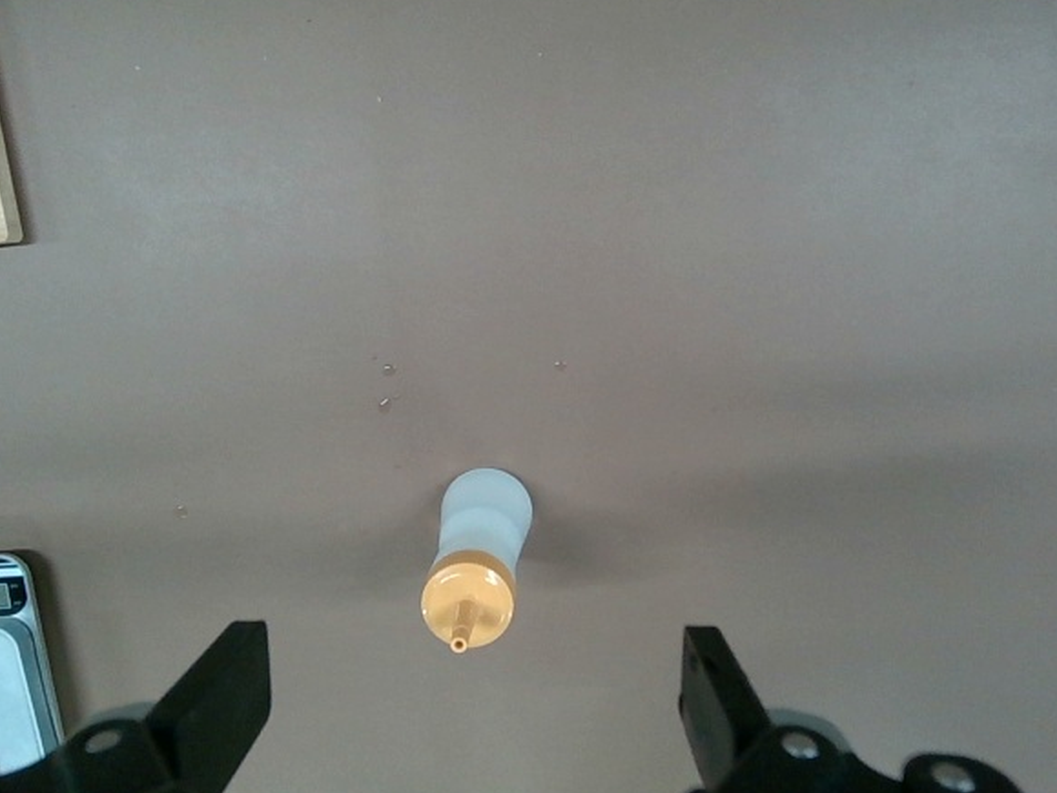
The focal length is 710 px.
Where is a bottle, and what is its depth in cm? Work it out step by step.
Pixel: (478, 556)
Endpoints: (438, 552), (516, 569)
Span in the image = √((516 − 438)² + (569 − 552)²) = 80 px
Physical span ≈ 4.8 cm
Distance from the camera = focal length × physical span / span in the image = 710 × 4.8 / 80 = 42.6 cm
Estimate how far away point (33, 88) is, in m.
0.51
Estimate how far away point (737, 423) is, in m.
0.54
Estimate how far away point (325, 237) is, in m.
0.52
